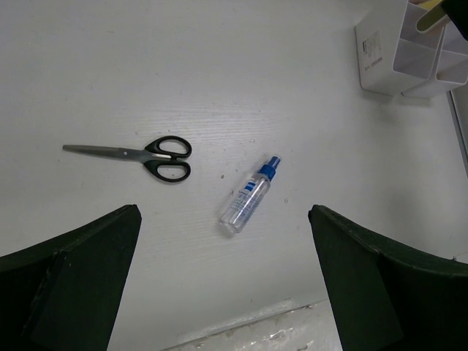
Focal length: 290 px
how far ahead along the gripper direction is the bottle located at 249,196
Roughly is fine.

15 cm.

